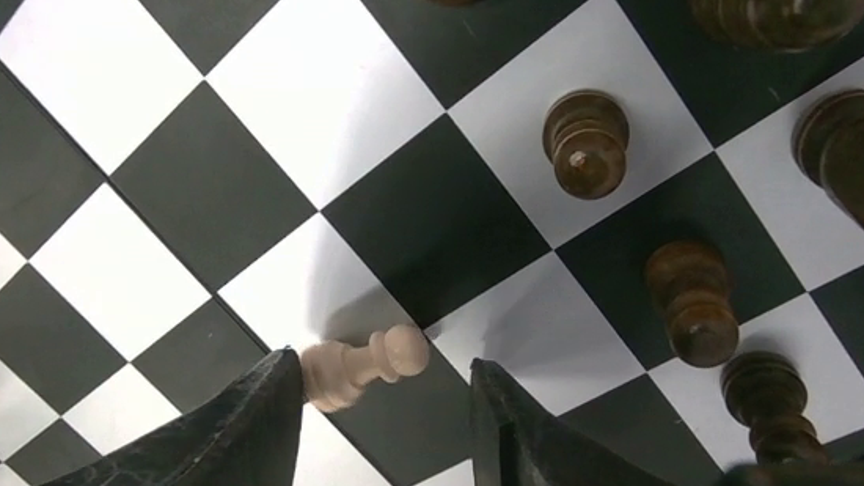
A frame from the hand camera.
1. Along the gripper's forward direction, how far do the fingertips have left to the board at (145, 156)?
3.5cm
2. Find the distance between the pale pawn at (340, 367) and the camera.
15.3cm
3. Give me the side offset to the board at (145, 156), measured from the fingertips.
5.3cm left
